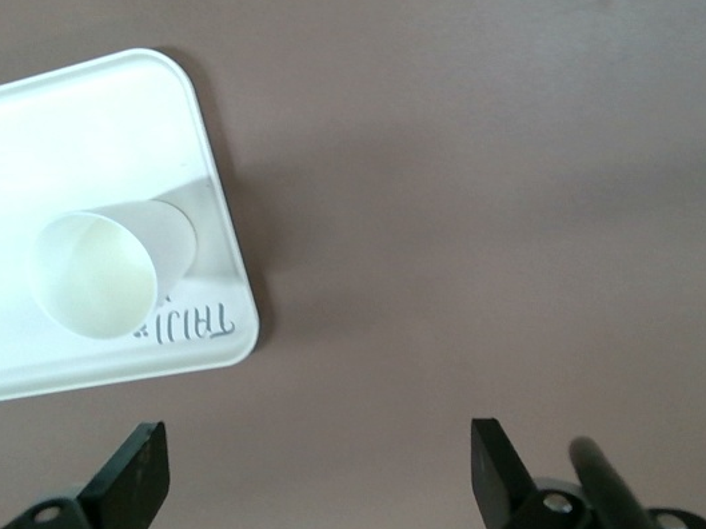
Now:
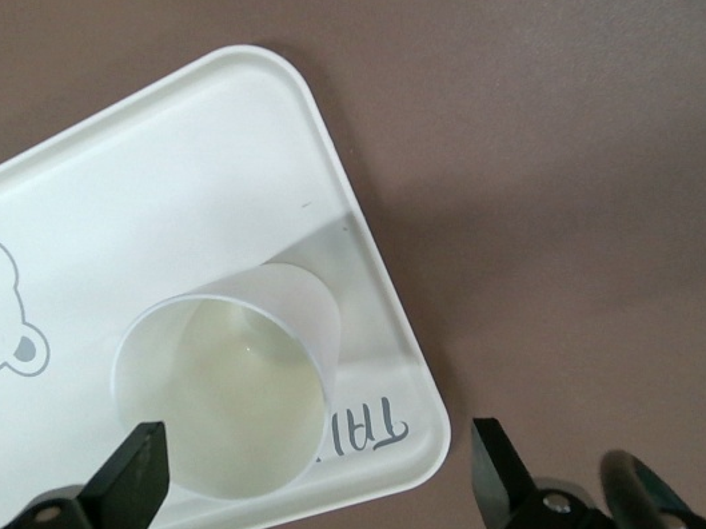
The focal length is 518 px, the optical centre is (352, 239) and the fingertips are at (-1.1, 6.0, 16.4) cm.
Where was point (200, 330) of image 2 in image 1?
[94, 237]
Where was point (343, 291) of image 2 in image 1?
[202, 228]
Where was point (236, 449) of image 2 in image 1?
[105, 316]
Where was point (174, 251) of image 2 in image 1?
[86, 180]
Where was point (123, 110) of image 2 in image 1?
[56, 77]
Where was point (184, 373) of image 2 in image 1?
[80, 263]
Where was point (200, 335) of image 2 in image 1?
[94, 240]
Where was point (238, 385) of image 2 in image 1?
[118, 279]
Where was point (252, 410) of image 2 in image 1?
[123, 295]
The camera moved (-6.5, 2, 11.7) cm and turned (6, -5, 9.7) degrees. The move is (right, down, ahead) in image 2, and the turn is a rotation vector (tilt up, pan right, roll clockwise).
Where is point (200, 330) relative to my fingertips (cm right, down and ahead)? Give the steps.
In image 1: (94, 237)
Lens distortion: small
With the camera's turn undone = (94, 237) rotated by (-6, 5, -9.7) degrees = (154, 329)
Parallax in x = 154 - 200 = -46 px
Pixels from centre = 154 - 352 = -198 px
Depth = (focal length · move right - pixels from centre · move ahead) / parallax = (518 · (-6.5) - (-198) · 11.7) / (-46) = (-3367 - (-2316.6)) / (-46) = -1050.4 / (-46) = 22.8 cm
Right of the camera = (x - centre x) · depth / focal length = (200 - 352) · 22.8 / 518 = -6.7 cm
Down from the camera = (y - centre y) · depth / focal length = (330 - 239) · 22.8 / 518 = 4.0 cm
From the fingertips = (right, down, depth) - fingertips = (-6.7, 4.0, 22.8) - (-1.1, 6.0, 16.4) = (-5.6, -2.0, 6.4) cm
Between the fingers? no
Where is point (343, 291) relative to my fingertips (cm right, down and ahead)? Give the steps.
In image 1: (202, 228)
Lens distortion: small
With the camera's turn undone = (202, 228) rotated by (-6, 5, -9.7) degrees = (254, 303)
Parallax in x = 254 - 343 = -89 px
Pixels from centre = 254 - 352 = -98 px
Depth = (focal length · move right - pixels from centre · move ahead) / parallax = (518 · (-6.5) - (-98) · 11.7) / (-89) = (-3367 - (-1146.6)) / (-89) = -2220.4 / (-89) = 24.9 cm
Right of the camera = (x - centre x) · depth / focal length = (343 - 352) · 24.9 / 518 = -0.4 cm
Down from the camera = (y - centre y) · depth / focal length = (291 - 239) · 24.9 / 518 = 2.5 cm
From the fingertips = (right, down, depth) - fingertips = (-0.4, 2.5, 24.9) - (-1.1, 6.0, 16.4) = (0.7, -3.5, 8.5) cm
Between the fingers? no
